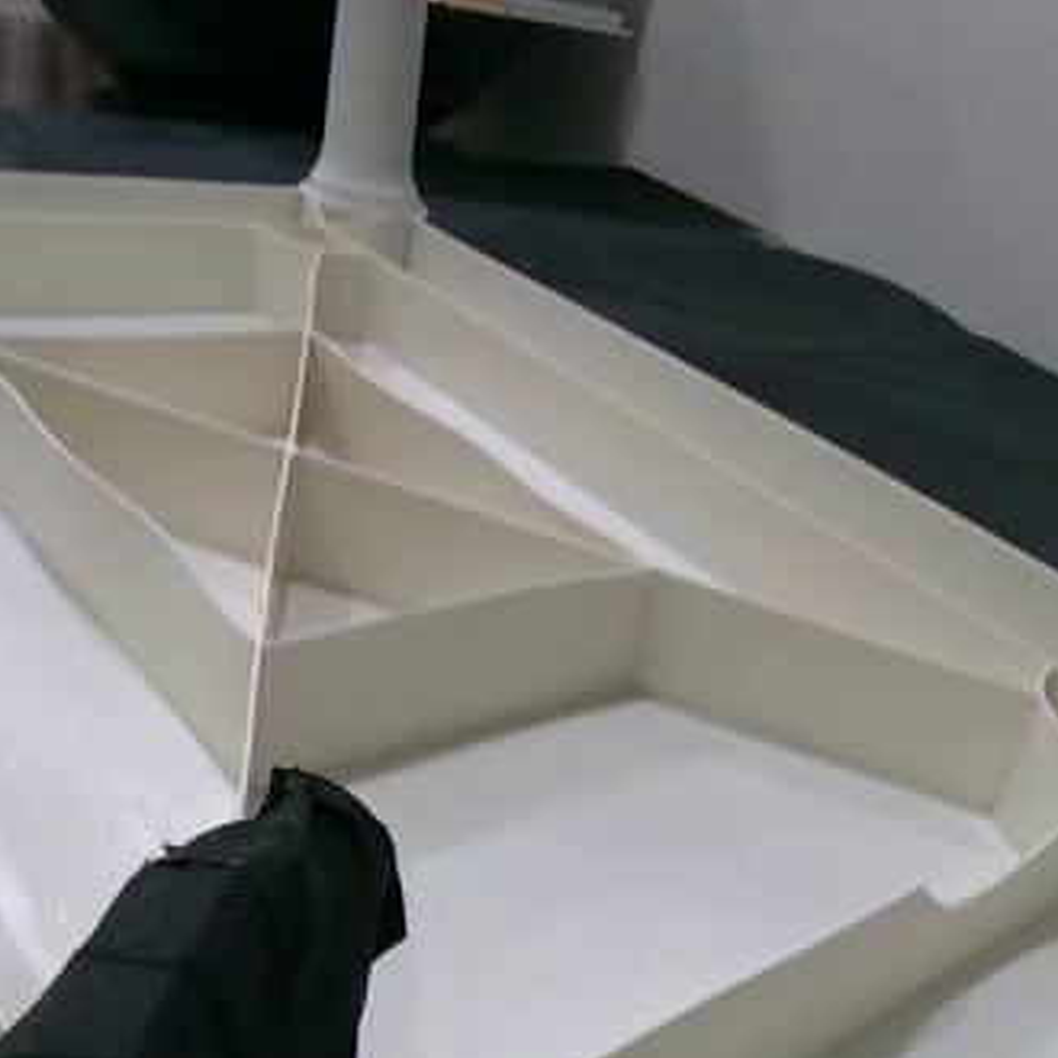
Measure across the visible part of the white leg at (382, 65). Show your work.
Real size ≈ 3.5 cm
Opposite edges: (332, 63), (418, 67)
Size in pixels = √((418 - 332)² + (67 - 63)²) = 86 px
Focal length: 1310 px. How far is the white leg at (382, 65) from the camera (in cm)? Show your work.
Depth = focal length × real size / size in pixels = 1310 × 3.5 / 86 = 53.3 cm
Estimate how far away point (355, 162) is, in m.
0.524
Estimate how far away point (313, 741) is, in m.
0.230
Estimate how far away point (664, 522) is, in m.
0.385
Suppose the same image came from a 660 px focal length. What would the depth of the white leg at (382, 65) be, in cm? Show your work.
Depth = focal length × real size / size in pixels = 660 × 3.5 / 86 = 26.9 cm
